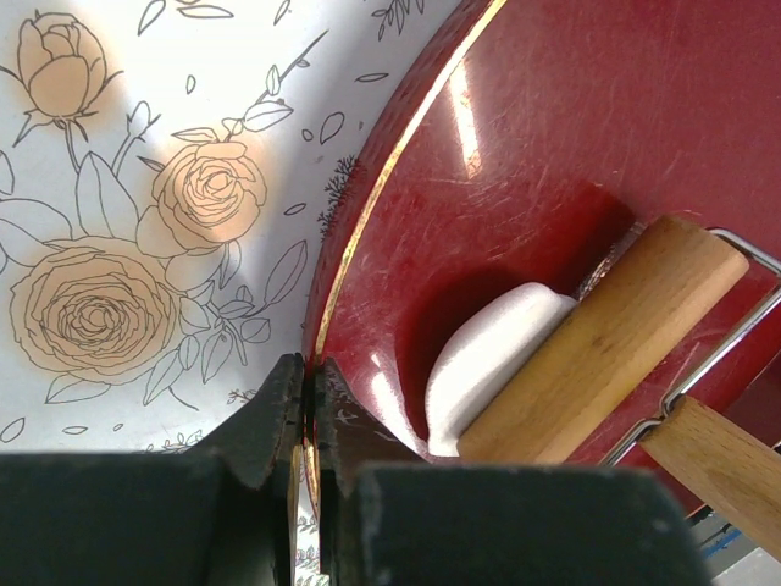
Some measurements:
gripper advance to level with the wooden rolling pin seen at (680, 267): 2.4 cm
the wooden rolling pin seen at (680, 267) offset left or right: Right 11.0 cm
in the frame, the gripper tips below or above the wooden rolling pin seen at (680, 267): Below
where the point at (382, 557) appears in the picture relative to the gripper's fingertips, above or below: Below
